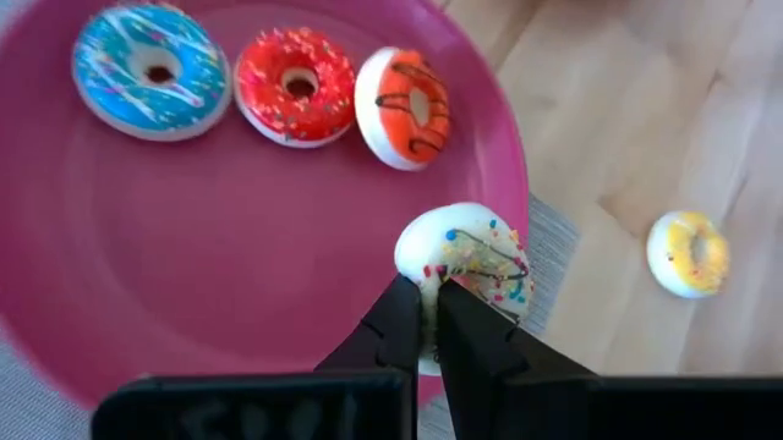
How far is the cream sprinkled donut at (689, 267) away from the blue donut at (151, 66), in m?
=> About 0.289 m.
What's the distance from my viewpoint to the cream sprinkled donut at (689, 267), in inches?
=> Estimated at 9.1 in.
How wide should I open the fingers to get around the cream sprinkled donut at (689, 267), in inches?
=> Looks like 1.9 in.
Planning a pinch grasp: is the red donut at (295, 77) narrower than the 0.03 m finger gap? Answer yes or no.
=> No.
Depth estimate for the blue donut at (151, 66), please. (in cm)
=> It's about 14.4 cm away.
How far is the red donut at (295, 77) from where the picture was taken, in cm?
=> Close to 16.4 cm.
